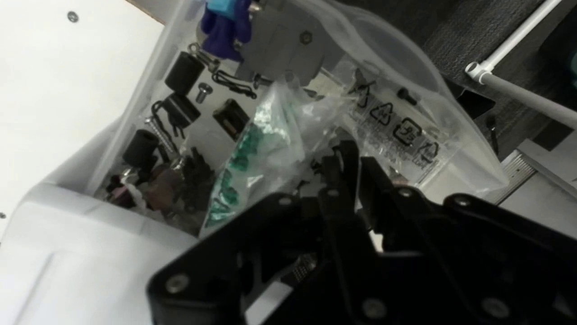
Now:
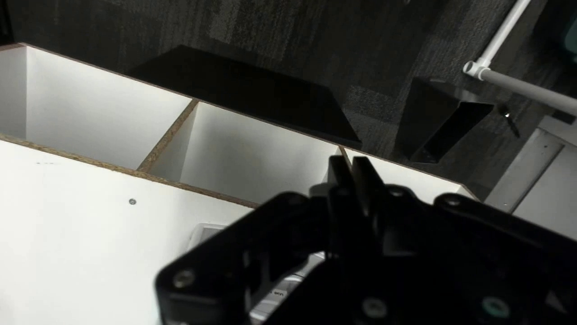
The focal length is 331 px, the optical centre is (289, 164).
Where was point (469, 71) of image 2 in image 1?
[470, 72]
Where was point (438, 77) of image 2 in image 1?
[440, 71]
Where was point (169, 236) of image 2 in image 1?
[116, 91]
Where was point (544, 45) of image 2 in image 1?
[545, 66]
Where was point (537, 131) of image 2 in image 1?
[515, 152]
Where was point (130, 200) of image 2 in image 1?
[69, 14]
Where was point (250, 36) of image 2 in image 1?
out of view
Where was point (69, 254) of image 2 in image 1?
out of view
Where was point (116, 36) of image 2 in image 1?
out of view
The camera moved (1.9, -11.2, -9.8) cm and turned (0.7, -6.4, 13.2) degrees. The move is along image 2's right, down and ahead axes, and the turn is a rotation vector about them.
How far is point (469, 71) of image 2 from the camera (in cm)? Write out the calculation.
Match in image 1: (470, 72)
Lens distortion: small
Without the rotation = (470, 72) rotated by (-0.7, 6.4, -13.2) degrees = (492, 25)
Parallax in y = 25 - 71 = -46 px
Pixels from centre = 25 - 164 = -139 px
Depth = (focal length · move down - pixels from centre · move ahead) / parallax = (331 · (-11.2) - (-139) · (-9.8)) / (-46) = (-3707.2 - 1362.2) / (-46) = -5069.4 / (-46) = 110.2 cm
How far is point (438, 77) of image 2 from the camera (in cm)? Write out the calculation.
Match in image 1: (440, 71)
Lens distortion: small
Without the rotation = (440, 71) rotated by (-0.7, 6.4, -13.2) degrees = (459, 32)
Parallax in y = 32 - 77 = -45 px
Pixels from centre = 32 - 164 = -132 px
Depth = (focal length · move down - pixels from centre · move ahead) / parallax = (331 · (-11.2) - (-132) · (-9.8)) / (-45) = (-3707.2 - 1293.6) / (-45) = -5000.8 / (-45) = 111.1 cm
